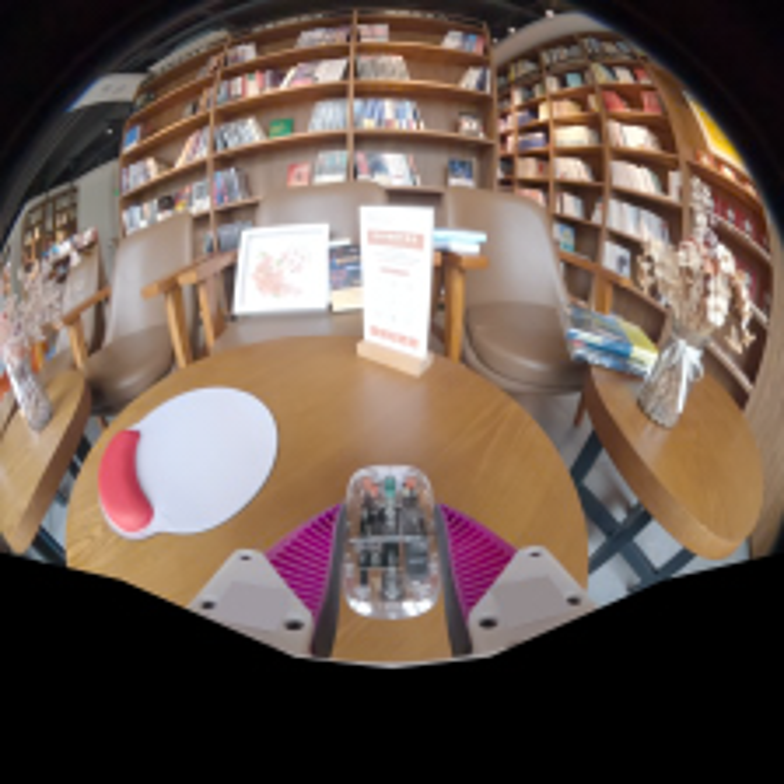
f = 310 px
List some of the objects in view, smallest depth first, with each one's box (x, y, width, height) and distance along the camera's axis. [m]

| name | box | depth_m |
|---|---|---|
| white sign stand | [357, 206, 77, 172] | 0.349 |
| book | [567, 304, 91, 64] | 0.476 |
| framed picture | [234, 224, 95, 91] | 0.866 |
| book | [329, 238, 35, 74] | 0.873 |
| brown leather chair | [182, 182, 206, 172] | 0.882 |
| brown leather chair | [444, 189, 140, 203] | 0.945 |
| book | [312, 150, 34, 36] | 1.423 |
| book | [448, 158, 28, 28] | 1.560 |
| book | [287, 161, 25, 25] | 1.589 |
| book | [602, 242, 28, 38] | 1.711 |
| book | [553, 220, 25, 32] | 2.325 |

